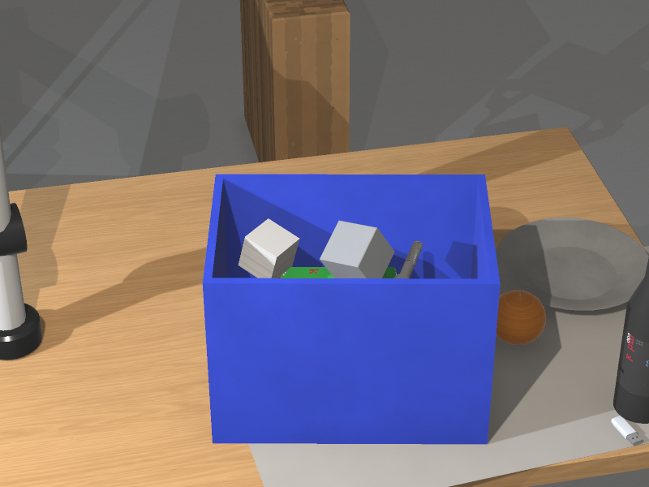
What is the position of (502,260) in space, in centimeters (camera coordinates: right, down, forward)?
(22.2, 2.1, 192.9)

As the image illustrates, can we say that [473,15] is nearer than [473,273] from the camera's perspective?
No

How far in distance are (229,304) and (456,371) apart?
251 mm

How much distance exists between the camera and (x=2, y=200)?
1.687 metres

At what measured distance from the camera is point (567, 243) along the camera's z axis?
1.978m

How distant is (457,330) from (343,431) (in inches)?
7.20

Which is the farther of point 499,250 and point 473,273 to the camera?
point 499,250

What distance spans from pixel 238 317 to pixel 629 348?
0.426m

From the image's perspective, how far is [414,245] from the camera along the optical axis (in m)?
1.715

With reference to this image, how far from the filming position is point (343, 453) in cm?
167.6

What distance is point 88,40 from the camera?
409.2 centimetres

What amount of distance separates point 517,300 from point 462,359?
0.666 ft

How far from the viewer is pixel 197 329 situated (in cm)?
184.8

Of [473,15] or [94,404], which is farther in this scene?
[473,15]

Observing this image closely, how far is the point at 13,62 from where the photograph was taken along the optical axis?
13.117ft

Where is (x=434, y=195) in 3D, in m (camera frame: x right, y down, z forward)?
(0.123, -0.054, 1.725)

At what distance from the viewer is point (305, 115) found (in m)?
3.281
